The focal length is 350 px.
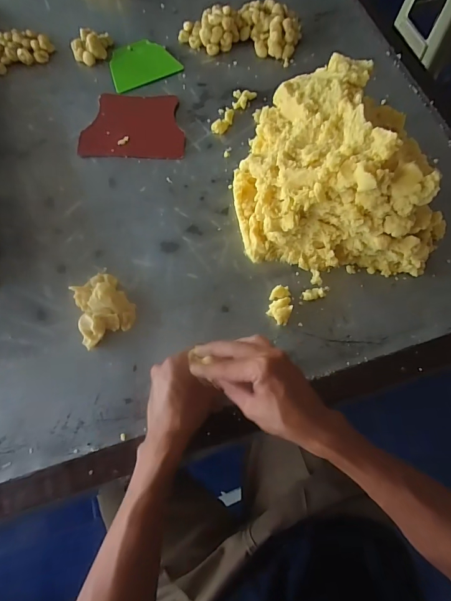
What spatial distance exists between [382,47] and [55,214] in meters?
0.66

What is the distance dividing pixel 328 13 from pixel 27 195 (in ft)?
2.11

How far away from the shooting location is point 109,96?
640 mm

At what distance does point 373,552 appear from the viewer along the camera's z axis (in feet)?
1.37

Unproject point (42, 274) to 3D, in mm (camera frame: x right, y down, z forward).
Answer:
(-262, -37, 520)

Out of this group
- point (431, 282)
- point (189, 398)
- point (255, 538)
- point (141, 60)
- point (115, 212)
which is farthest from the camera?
point (141, 60)

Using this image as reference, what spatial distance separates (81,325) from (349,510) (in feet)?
1.39

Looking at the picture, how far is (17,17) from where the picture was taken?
0.74 meters

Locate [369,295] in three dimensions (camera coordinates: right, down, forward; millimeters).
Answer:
(201, -6, 483)

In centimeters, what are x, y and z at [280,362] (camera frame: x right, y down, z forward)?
(5.4, 6.0, 33.6)

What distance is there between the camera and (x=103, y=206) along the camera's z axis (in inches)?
21.96

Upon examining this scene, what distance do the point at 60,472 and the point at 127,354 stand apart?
0.15 meters

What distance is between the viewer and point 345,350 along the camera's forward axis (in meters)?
0.46

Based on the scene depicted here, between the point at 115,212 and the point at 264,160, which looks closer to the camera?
the point at 264,160

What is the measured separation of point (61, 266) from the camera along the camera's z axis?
522 millimetres

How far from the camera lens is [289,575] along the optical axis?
398mm

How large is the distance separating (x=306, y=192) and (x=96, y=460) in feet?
1.32

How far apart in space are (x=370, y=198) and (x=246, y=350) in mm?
227

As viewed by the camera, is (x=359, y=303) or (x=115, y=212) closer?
(x=359, y=303)

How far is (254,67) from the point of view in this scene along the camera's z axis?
660 mm

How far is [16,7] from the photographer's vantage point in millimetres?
747

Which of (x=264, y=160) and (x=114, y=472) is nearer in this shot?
(x=114, y=472)

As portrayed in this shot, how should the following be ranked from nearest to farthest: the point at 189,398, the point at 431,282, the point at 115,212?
the point at 189,398
the point at 431,282
the point at 115,212
